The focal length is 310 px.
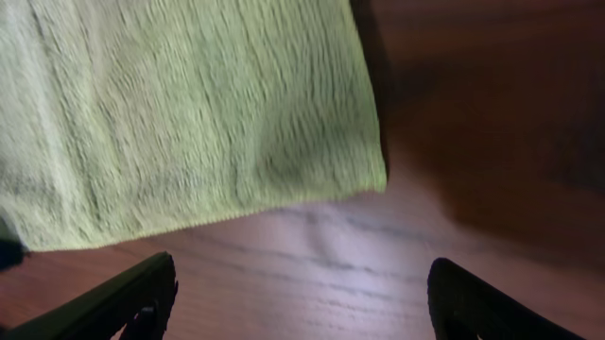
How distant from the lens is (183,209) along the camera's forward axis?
0.16 metres

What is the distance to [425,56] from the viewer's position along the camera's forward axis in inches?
4.09

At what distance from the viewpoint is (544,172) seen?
0.10 metres

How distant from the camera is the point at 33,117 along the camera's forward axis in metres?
0.19

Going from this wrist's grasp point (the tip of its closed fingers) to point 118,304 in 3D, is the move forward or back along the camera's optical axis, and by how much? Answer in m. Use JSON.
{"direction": "back", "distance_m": 0.028}

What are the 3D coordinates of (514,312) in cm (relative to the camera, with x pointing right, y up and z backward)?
(4.4, -2.9, -6.2)

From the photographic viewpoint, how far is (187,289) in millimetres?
169

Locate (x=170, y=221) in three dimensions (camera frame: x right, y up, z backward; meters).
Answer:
(-0.069, -0.028, -0.164)

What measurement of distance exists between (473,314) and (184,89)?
14.0cm

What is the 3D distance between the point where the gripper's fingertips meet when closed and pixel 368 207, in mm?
43

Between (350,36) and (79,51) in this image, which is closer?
(350,36)

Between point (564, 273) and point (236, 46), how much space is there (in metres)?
0.15

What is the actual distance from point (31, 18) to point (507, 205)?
257mm

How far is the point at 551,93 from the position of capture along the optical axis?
9.3 cm

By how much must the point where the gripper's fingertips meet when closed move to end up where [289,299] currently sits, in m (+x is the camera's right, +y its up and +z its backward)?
(-0.004, -0.027, -0.049)

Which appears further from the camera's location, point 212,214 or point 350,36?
point 212,214

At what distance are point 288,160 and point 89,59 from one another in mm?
128

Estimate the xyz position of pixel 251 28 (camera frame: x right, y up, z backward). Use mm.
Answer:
(-20, 57, -125)

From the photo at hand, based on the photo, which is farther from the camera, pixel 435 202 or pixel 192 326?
pixel 192 326

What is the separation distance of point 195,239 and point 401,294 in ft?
0.34

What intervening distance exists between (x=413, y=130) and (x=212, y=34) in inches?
3.69

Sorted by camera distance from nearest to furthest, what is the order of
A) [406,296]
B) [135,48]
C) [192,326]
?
[406,296], [135,48], [192,326]

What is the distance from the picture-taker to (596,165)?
0.09 meters

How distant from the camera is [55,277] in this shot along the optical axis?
221mm

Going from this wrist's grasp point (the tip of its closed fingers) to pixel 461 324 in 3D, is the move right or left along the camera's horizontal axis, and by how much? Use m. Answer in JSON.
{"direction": "right", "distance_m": 0.043}

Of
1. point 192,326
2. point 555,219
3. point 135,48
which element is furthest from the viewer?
point 192,326

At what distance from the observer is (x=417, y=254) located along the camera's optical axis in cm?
11.7
